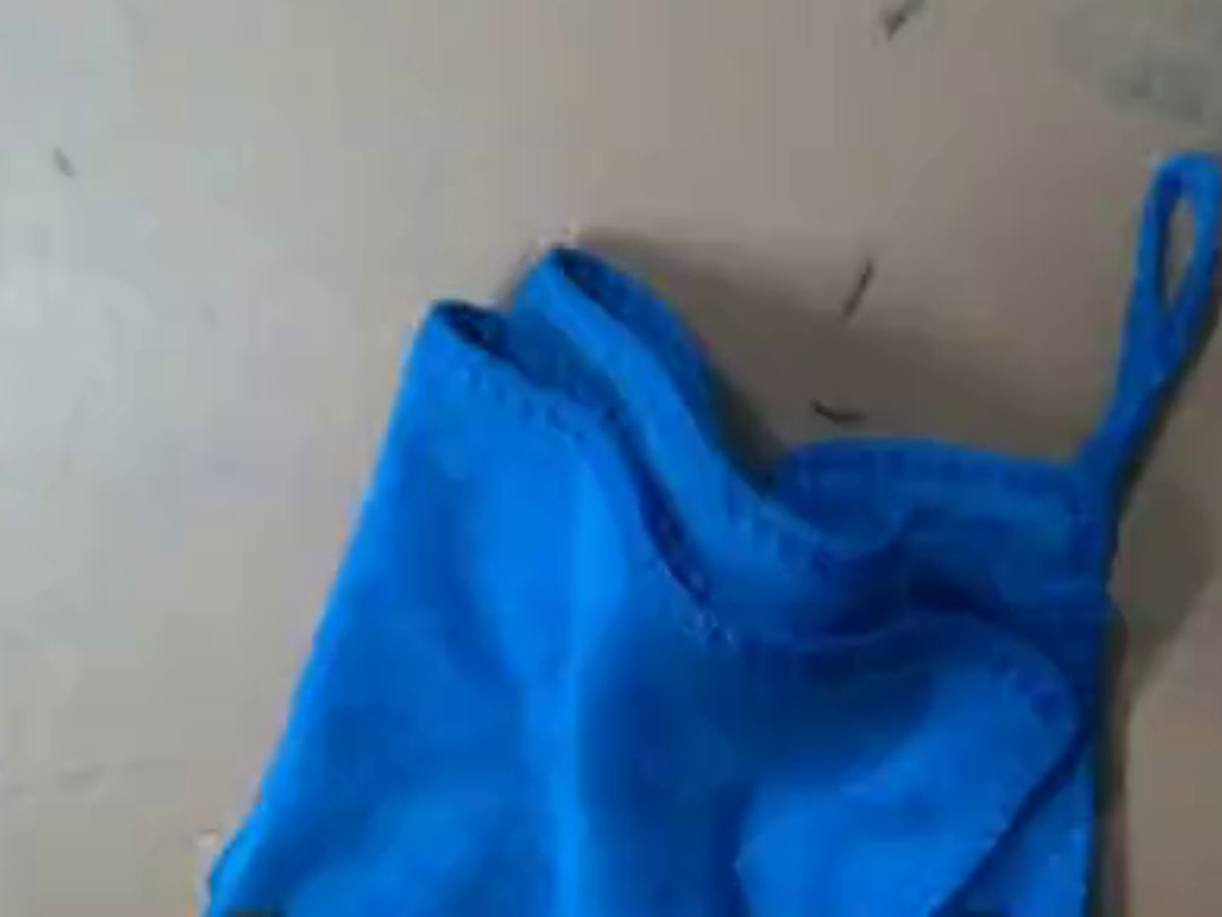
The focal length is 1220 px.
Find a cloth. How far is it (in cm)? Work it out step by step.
Position in the image: (666, 735)
Edges: (349, 551), (1101, 695)
Span in pixels = sqrt((1101 - 349)^2 + (695 - 551)^2) = 766 px
Actual span ≈ 11.8 cm
Distance = focal length * actual span / span in pixels = 1220 * 11.8 / 766 = 18.8 cm
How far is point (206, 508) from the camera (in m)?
0.197
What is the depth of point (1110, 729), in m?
0.196
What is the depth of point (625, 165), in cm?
17.0
